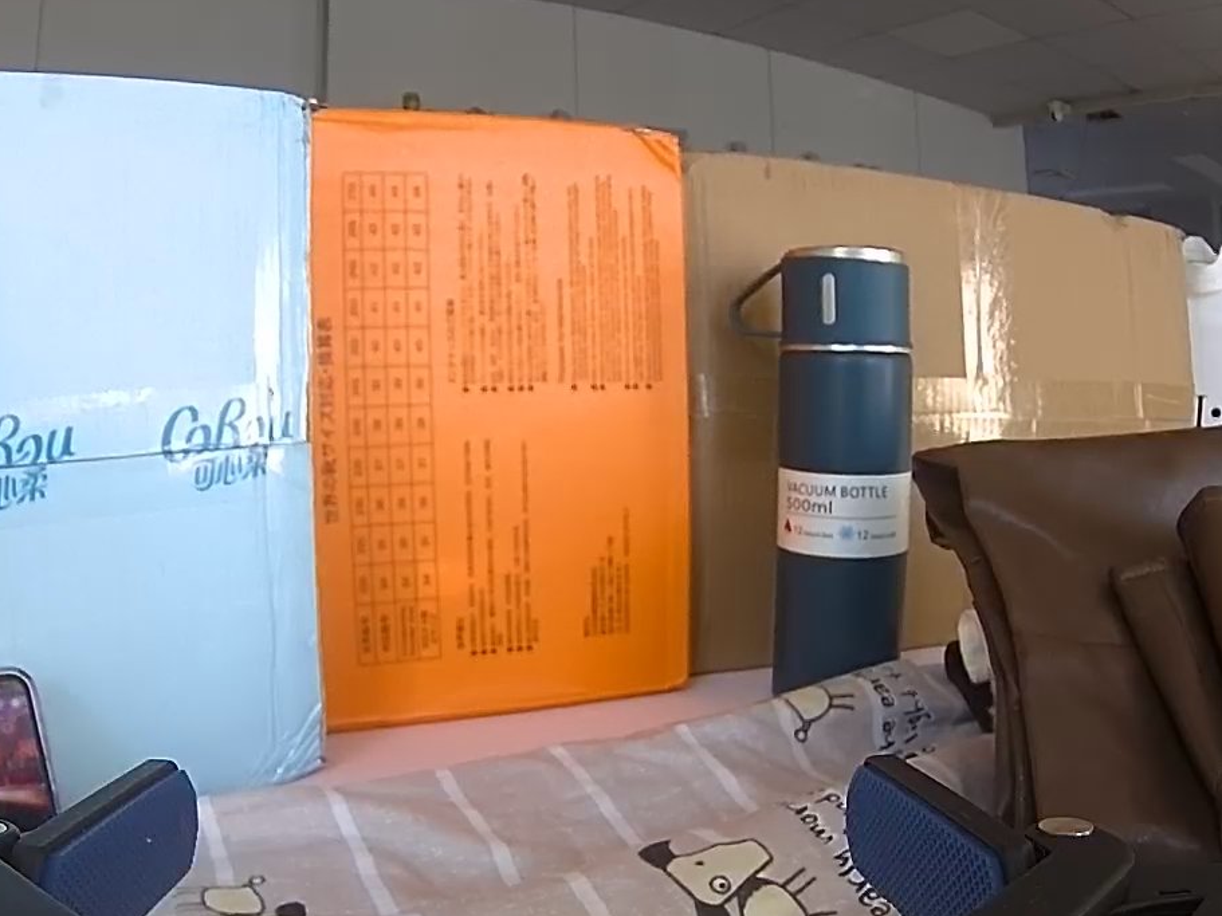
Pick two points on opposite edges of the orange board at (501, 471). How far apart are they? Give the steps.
Actual size: about 28.6 cm
Edges: (494, 116), (506, 710)
Apparent size = sqrt((506 - 494)^2 + (710 - 116)^2) = 594 px
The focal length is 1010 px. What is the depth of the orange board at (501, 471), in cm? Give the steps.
Depth = focal length * actual size / apparent size = 1010 * 28.6 / 594 = 48.6 cm
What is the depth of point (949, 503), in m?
0.363
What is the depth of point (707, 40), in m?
4.500
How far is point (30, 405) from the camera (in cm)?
31.3
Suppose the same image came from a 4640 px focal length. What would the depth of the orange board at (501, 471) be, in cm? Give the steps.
Depth = focal length * actual size / apparent size = 4640 * 28.6 / 594 = 223.4 cm
